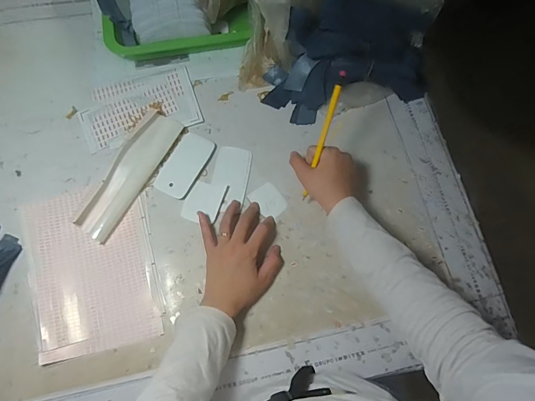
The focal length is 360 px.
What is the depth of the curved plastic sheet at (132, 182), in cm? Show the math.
Edge pixels: (167, 117), (87, 234)
Actual size ≈ 20.6 cm
Size in pixels = √((167 − 87)² + (234 − 117)²) = 142 px
Depth = focal length × actual size ÷ size in pixels = 360 × 20.6 ÷ 142 = 52.2 cm
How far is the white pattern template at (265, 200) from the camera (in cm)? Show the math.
Edge pixels: (257, 188), (280, 214)
Actual size ≈ 5.2 cm
Size in pixels = √((280 − 257)² + (214 − 188)²) = 35 px
Depth = focal length × actual size ÷ size in pixels = 360 × 5.2 ÷ 35 = 53.5 cm
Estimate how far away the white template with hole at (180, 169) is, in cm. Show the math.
Edge pixels: (202, 137), (165, 193)
Actual size ≈ 10.0 cm
Size in pixels = √((202 − 165)² + (193 − 137)²) = 67 px
Depth = focal length × actual size ÷ size in pixels = 360 × 10.0 ÷ 67 = 53.7 cm
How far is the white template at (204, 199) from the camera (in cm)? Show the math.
Edge pixels: (209, 183), (195, 222)
Actual size ≈ 6.0 cm
Size in pixels = √((209 − 195)² + (222 − 183)²) = 41 px
Depth = focal length × actual size ÷ size in pixels = 360 × 6.0 ÷ 41 = 52.7 cm
